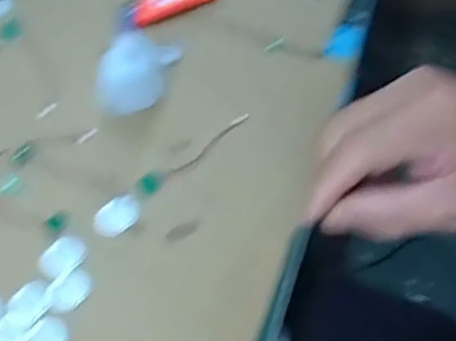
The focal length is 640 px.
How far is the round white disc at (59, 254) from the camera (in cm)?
42.7
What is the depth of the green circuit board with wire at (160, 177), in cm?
45.5
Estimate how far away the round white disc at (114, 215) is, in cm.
44.0
